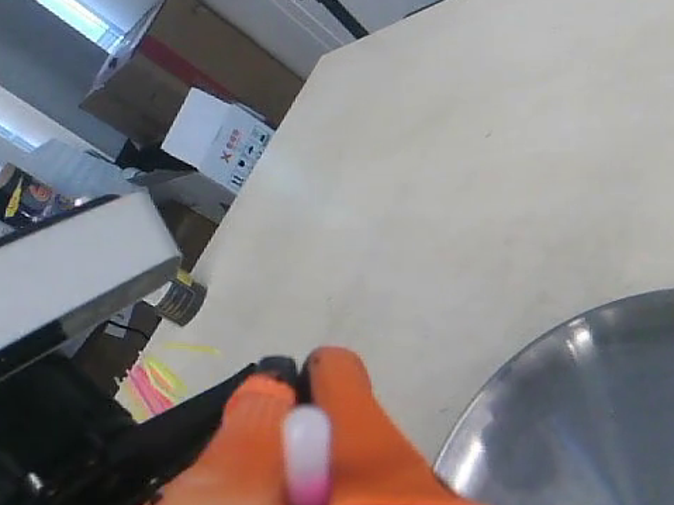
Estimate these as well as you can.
**Which is closer to the camera if you compare the spot at pixel <207, 473> and the spot at pixel <542, 41>?**
It's the spot at pixel <207, 473>.

**Which of the spot at pixel <481, 276> or the spot at pixel <382, 279> is the shorter distance from the camera?**
The spot at pixel <481, 276> is in front.

**Looking at this photo, what's the depth of the spot at pixel <327, 443>?**
I'd say 0.09 meters.

**Does the spot at pixel <546, 310> appear deeper in the image than the spot at pixel <497, 229>? Answer yes or no.**
No.

**Length of the straight line joining the spot at pixel <481, 276> and the spot at pixel <382, 279>?**
Somewhere around 0.11 meters.

**distance from the spot at pixel <542, 41> to the spot at pixel <327, 443>?**
Approximately 0.59 meters.

**The spot at pixel <497, 229> from the spot at pixel <546, 310>, distance?**
Looks like 0.09 meters.

